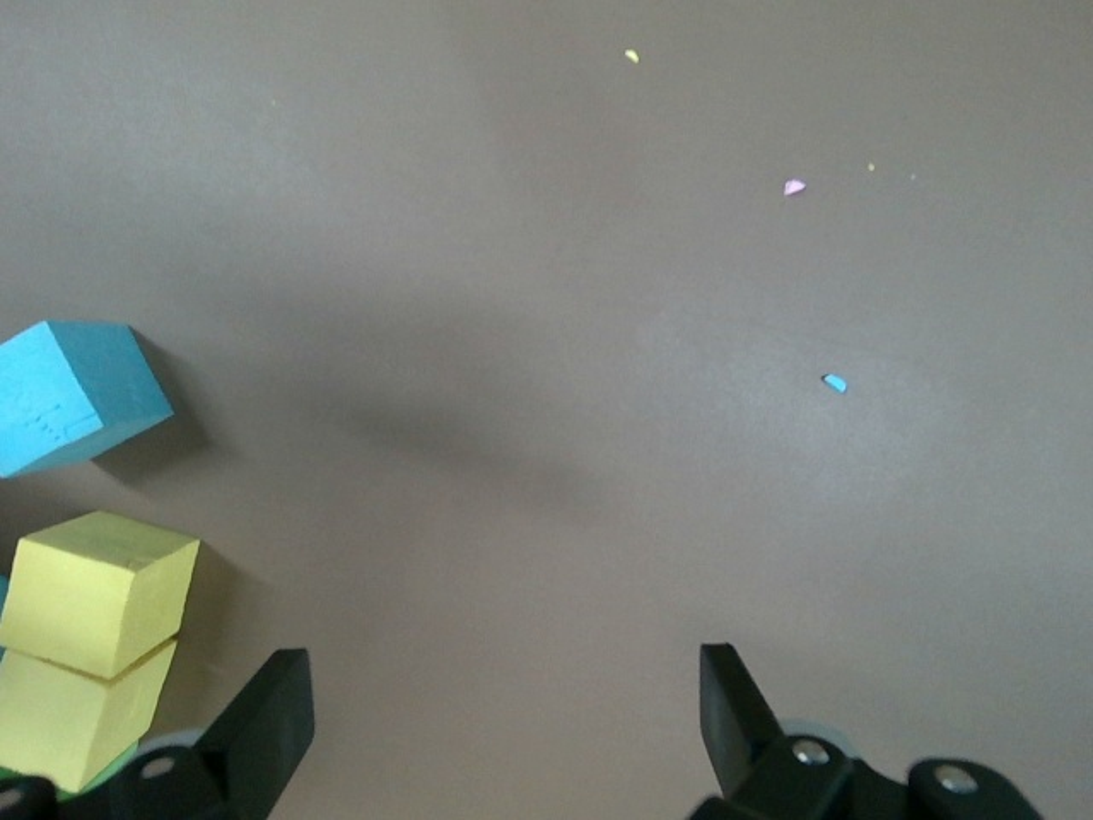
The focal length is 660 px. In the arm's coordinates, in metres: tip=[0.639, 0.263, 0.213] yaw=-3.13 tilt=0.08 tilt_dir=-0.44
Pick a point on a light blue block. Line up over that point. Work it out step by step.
Light blue block: at (81, 392)
Going straight down, the gripper lands at: (553, 486)
Gap right in the image ≈ -0.230 m
Gap up in the image ≈ 0.059 m
Image right, in the arm's axes = (cos(yaw), sin(yaw)) = (cos(-3.13), sin(-3.13)) = (-1.000, -0.012)
Image up, in the arm's axes = (-sin(yaw), cos(yaw)) = (0.012, -1.000)
Move = gap right · image right + gap up · image up = -0.230 · (-1.000, -0.012) + 0.059 · (0.012, -1.000) = (0.231, -0.056) m
Target = tip + move = (0.639, 0.263) + (0.231, -0.056) = (0.870, 0.207) m
Distance to move = √(0.231² + (-0.056)²) = 0.238 m
Lined up to begin with (within 0.02 m)? 0.238 ≥ 0.02, so no
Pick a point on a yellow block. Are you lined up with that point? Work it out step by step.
Yellow block: at (99, 581)
Going straight down, the gripper lands at: (553, 486)
Gap right in the image ≈ -0.228 m
Gap up in the image ≈ -0.038 m
Image right, in the arm's axes = (cos(yaw), sin(yaw)) = (cos(-3.13), sin(-3.13)) = (-1.000, -0.012)
Image up, in the arm's axes = (-sin(yaw), cos(yaw)) = (0.012, -1.000)
Move = gap right · image right + gap up · image up = -0.228 · (-1.000, -0.012) + (-0.038) · (0.012, -1.000) = (0.228, 0.041) m
Target = tip + move = (0.639, 0.263) + (0.228, 0.041) = (0.867, 0.304) m
Distance to move = √(0.228² + 0.041²) = 0.232 m
Lined up (within 0.02 m)? 0.232 ≥ 0.02, so no
